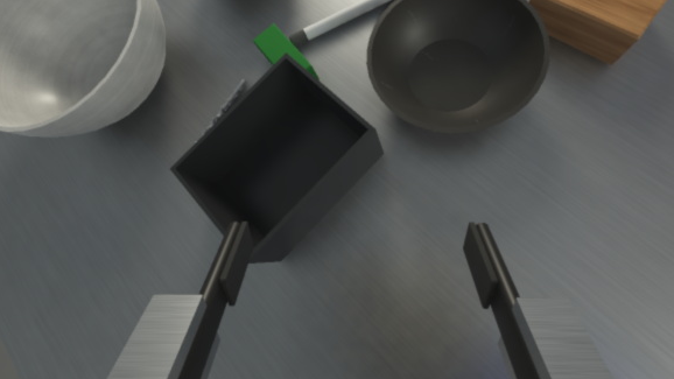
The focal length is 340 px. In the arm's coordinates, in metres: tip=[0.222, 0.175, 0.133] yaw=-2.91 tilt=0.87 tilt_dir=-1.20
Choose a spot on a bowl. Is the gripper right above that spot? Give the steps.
Bowl: pixel (458, 55)
Spot straight below the gripper: (375, 240)
Error right in the picture ≈ 0.060 m
Error up in the picture ≈ 0.124 m
Picture right, in the arm's axes = (cos(yaw), sin(yaw)) = (cos(-2.91), sin(-2.91)) = (-0.973, -0.230)
Picture up, in the arm's axes = (-sin(yaw), cos(yaw)) = (0.230, -0.973)
Move = error right × picture right + error up × picture up = 0.060 × (-0.973, -0.230) + 0.124 × (0.230, -0.973) = (-0.030, -0.134) m
Target = tip + move = (0.222, 0.175) + (-0.030, -0.134) = (0.192, 0.041) m
Distance to move = √((-0.030)² + (-0.134)²) = 0.137 m
Lined up (within 0.02 m)? 0.137 ≥ 0.02, so no
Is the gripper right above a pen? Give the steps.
Pen: pixel (363, 6)
Spot straight below the gripper: (375, 240)
Error right in the picture ≈ -0.005 m
Error up in the picture ≈ 0.170 m
Picture right, in the arm's axes = (cos(yaw), sin(yaw)) = (cos(-2.91), sin(-2.91)) = (-0.973, -0.230)
Picture up, in the arm's axes = (-sin(yaw), cos(yaw)) = (0.230, -0.973)
Move = error right × picture right + error up × picture up = -0.005 × (-0.973, -0.230) + 0.170 × (0.230, -0.973) = (0.044, -0.164) m
Target = tip + move = (0.222, 0.175) + (0.044, -0.164) = (0.266, 0.011) m
Distance to move = √(0.044² + (-0.164)²) = 0.170 m
Lined up (within 0.02 m)? 0.170 ≥ 0.02, so no
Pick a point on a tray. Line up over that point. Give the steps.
Tray: pixel (279, 160)
Spot straight below the gripper: (375, 240)
Error right in the picture ≈ -0.067 m
Error up in the picture ≈ 0.055 m
Picture right, in the arm's axes = (cos(yaw), sin(yaw)) = (cos(-2.91), sin(-2.91)) = (-0.973, -0.230)
Picture up, in the arm's axes = (-sin(yaw), cos(yaw)) = (0.230, -0.973)
Move = error right × picture right + error up × picture up = -0.067 × (-0.973, -0.230) + 0.055 × (0.230, -0.973) = (0.078, -0.038) m
Target = tip + move = (0.222, 0.175) + (0.078, -0.038) = (0.300, 0.137) m
Distance to move = √(0.078² + (-0.038)²) = 0.087 m
Lined up to begin with (within 0.02 m)? 0.087 ≥ 0.02, so no
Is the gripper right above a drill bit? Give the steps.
Drill bit: pixel (225, 106)
Spot straight below the gripper: (375, 240)
Error right in the picture ≈ -0.113 m
Error up in the picture ≈ 0.100 m
Picture right, in the arm's axes = (cos(yaw), sin(yaw)) = (cos(-2.91), sin(-2.91)) = (-0.973, -0.230)
Picture up, in the arm's axes = (-sin(yaw), cos(yaw)) = (0.230, -0.973)
Move = error right × picture right + error up × picture up = -0.113 × (-0.973, -0.230) + 0.100 × (0.230, -0.973) = (0.133, -0.071) m
Target = tip + move = (0.222, 0.175) + (0.133, -0.071) = (0.355, 0.104) m
Distance to move = √(0.133² + (-0.071)²) = 0.151 m
Lined up (within 0.02 m)? 0.151 ≥ 0.02, so no
